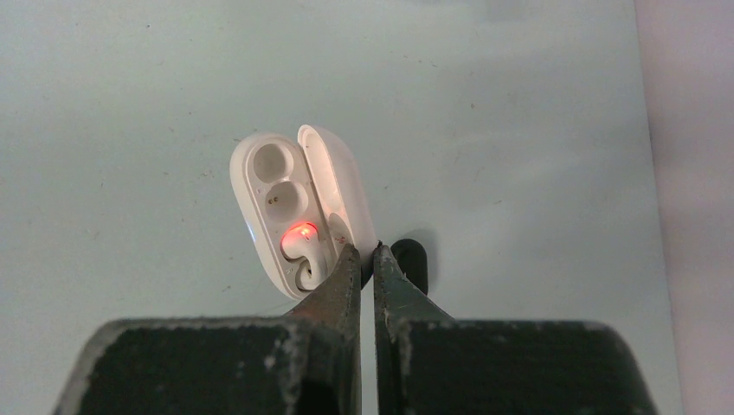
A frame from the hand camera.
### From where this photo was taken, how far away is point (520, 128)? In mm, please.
404 millimeters

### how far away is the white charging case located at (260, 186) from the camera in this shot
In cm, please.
13.3 centimeters

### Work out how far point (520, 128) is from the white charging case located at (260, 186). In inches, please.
13.7 inches

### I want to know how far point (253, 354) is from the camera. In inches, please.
1.3 inches

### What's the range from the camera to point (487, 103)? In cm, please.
39.0 centimeters

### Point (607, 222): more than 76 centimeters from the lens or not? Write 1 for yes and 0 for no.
0

